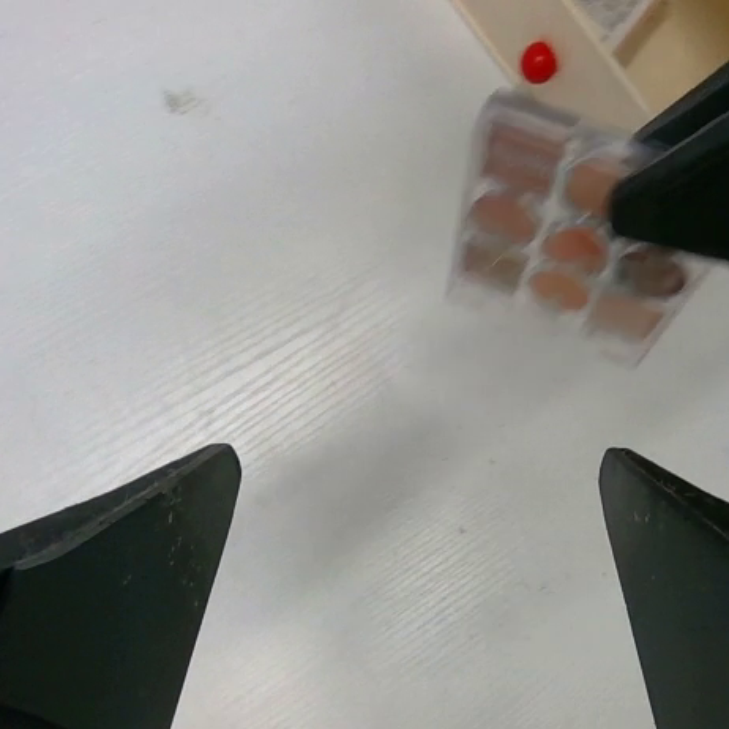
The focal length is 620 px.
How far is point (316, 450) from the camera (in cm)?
31.4
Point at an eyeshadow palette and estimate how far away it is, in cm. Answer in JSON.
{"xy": [537, 251], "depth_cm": 17.0}
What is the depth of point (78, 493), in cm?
29.6
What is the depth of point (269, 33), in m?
0.32
